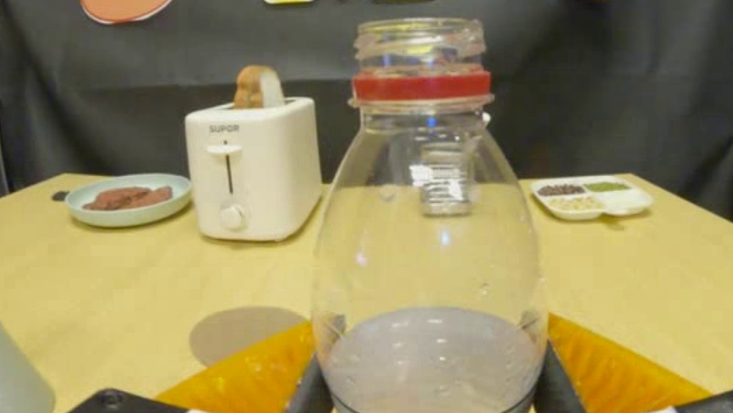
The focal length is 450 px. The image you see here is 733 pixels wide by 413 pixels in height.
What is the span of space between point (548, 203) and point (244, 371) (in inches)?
19.84

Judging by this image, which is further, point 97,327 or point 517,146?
point 517,146

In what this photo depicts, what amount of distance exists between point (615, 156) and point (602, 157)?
0.030m

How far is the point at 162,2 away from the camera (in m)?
0.788

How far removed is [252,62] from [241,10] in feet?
0.412

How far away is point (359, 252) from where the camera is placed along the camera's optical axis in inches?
3.86

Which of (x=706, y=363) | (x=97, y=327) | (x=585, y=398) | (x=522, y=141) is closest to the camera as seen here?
(x=585, y=398)

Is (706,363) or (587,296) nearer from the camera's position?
(706,363)

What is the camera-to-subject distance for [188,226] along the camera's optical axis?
0.562 m

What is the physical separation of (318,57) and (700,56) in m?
0.827

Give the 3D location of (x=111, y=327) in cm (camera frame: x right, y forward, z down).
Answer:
(-22.0, 32.5, 12.6)

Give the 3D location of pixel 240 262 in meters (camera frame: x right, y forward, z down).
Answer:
(-0.134, 0.459, 0.070)

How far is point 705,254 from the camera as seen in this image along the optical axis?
0.377 metres

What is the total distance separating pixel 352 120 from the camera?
2.655 ft

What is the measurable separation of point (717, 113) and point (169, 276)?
3.568 feet

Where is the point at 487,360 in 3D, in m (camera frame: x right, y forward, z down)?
(0.026, 0.096, 0.042)

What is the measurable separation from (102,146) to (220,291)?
709 millimetres

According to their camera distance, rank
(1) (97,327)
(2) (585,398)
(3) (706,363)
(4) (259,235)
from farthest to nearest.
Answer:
(4) (259,235)
(1) (97,327)
(3) (706,363)
(2) (585,398)

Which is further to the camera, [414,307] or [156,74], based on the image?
[156,74]

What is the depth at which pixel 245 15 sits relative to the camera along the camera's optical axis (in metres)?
0.782

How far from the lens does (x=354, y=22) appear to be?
771mm

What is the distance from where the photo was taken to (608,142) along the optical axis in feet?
2.640

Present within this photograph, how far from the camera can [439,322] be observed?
0.309ft
